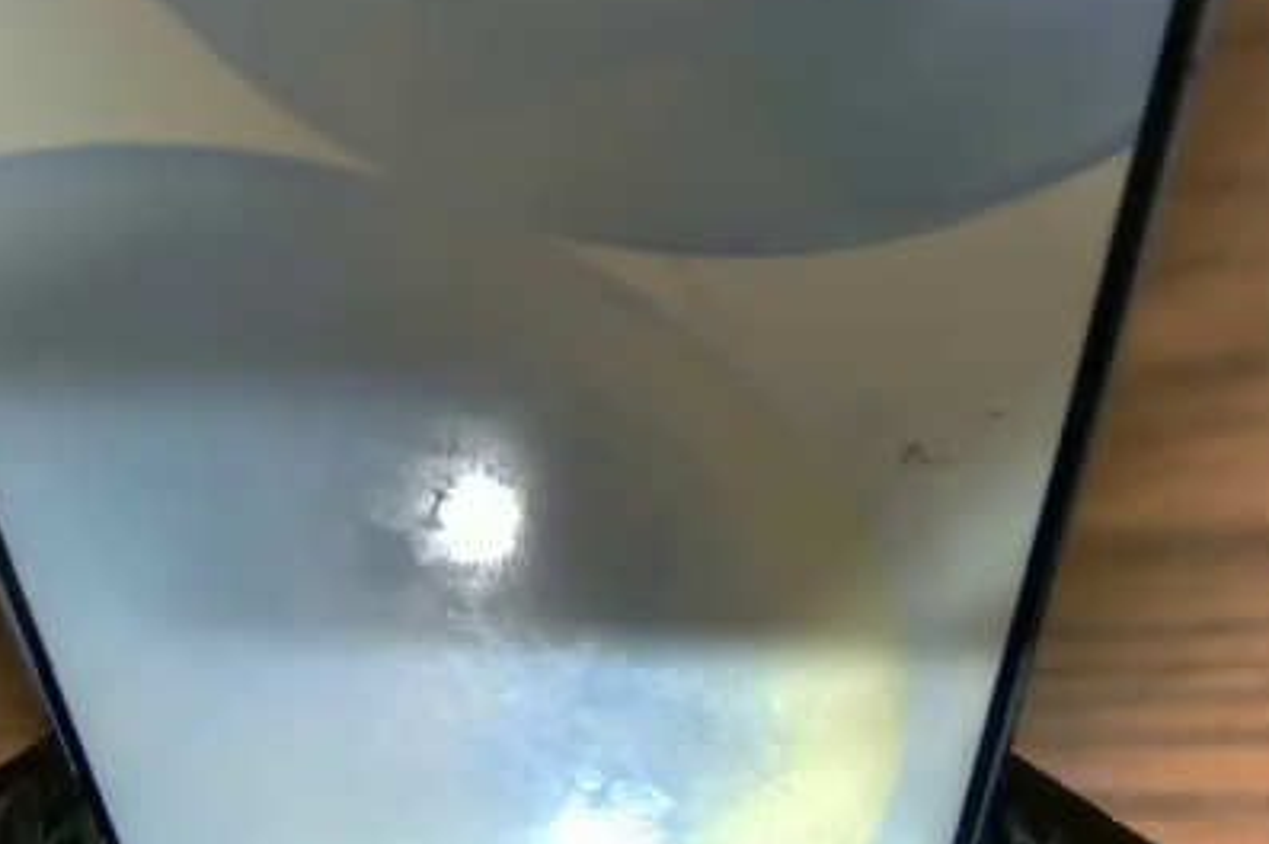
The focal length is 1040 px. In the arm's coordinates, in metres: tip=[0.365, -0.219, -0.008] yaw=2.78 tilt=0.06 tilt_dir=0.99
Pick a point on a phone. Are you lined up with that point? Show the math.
Phone: at (509, 215)
Going straight down, the gripper lands at: (542, 794)
Gap right in the picture ~ -0.002 m
Gap up in the picture ~ 0.057 m
Picture right, in the arm's axes = (cos(yaw), sin(yaw)) = (cos(2.78), sin(2.78)) = (-0.935, 0.354)
Picture up, in the arm's axes = (-sin(yaw), cos(yaw)) = (-0.354, -0.935)
Move = gap right * picture right + gap up * picture up = -0.002 * (-0.935, 0.354) + 0.057 * (-0.354, -0.935) = (-0.018, -0.054) m
Goal = tip + move = (0.365, -0.219) + (-0.018, -0.054) = (0.347, -0.273) m
Length of the move = sqrt((-0.018)**2 + (-0.054)**2) = 0.057 m
Lined up (within 0.02 m)? 0.057 >= 0.02, so no
